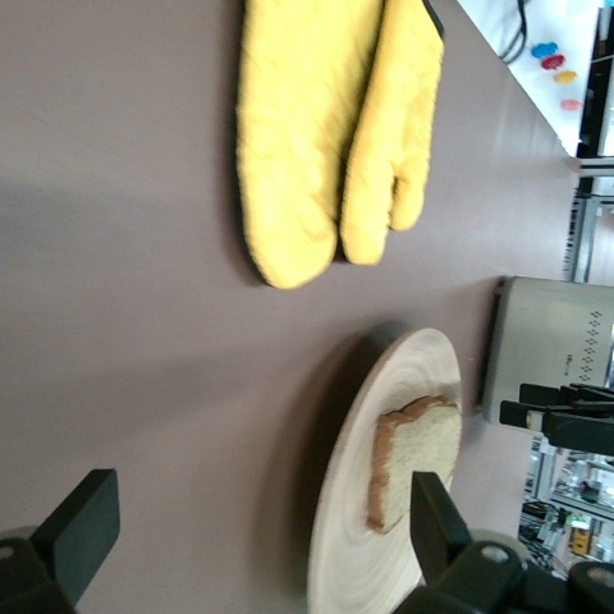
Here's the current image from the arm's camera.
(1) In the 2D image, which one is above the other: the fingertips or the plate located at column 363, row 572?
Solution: The fingertips
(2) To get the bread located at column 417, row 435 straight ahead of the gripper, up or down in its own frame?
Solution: Down
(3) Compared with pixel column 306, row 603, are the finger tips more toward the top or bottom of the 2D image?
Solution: Top
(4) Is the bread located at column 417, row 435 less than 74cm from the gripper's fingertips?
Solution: Yes
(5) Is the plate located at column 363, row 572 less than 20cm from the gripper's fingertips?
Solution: No
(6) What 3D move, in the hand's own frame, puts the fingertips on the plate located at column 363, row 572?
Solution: Right 7.4cm; down 20.6cm; forward 28.0cm
